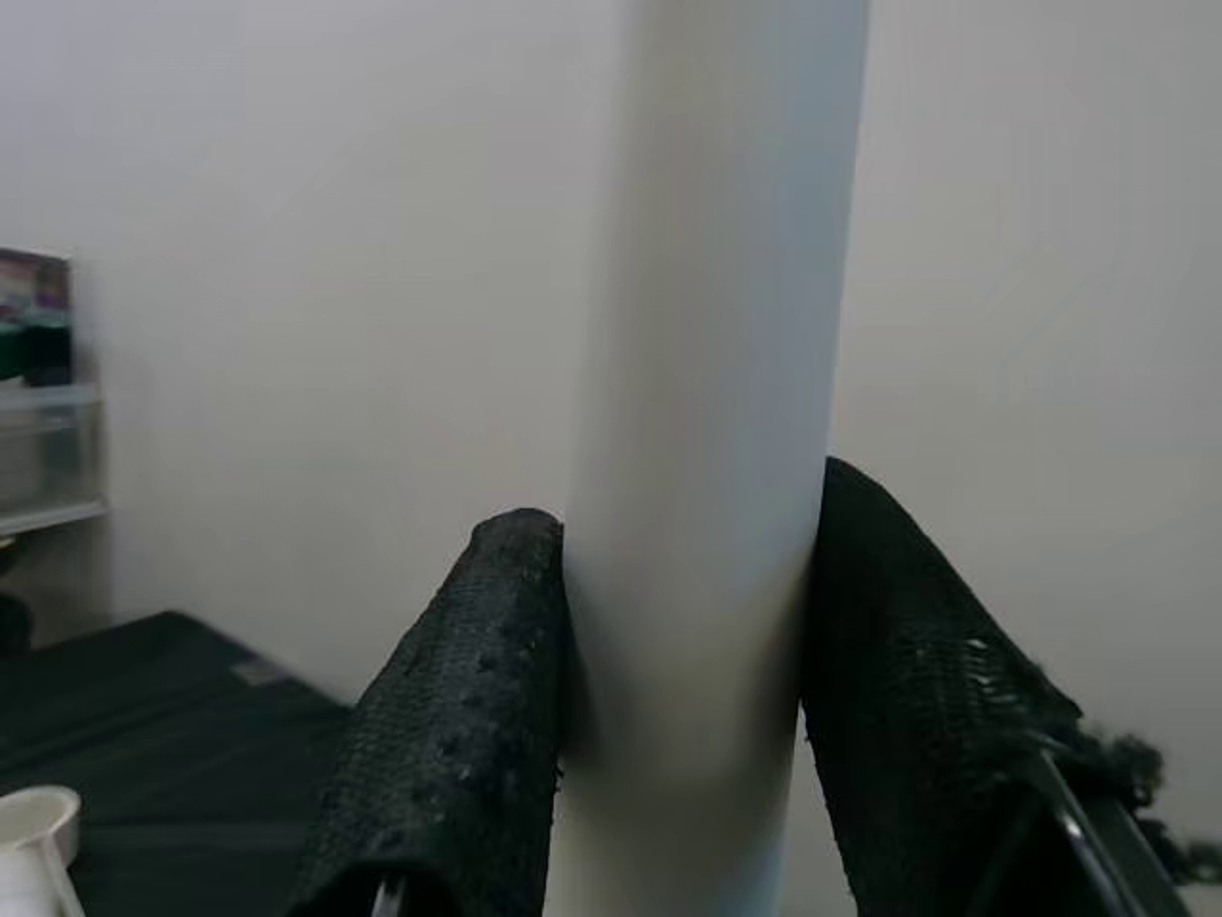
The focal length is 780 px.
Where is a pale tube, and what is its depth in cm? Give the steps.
Position in the image: (711, 358)
Endpoints: (579, 443), (822, 470)
Apparent size = √((822 − 579)² + (470 − 443)²) = 244 px
True size ≈ 2.4 cm
Distance from the camera = focal length × true size / apparent size = 780 × 2.4 / 244 = 7.7 cm
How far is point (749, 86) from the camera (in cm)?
6.7
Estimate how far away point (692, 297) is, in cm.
7.0
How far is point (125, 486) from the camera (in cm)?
85.5
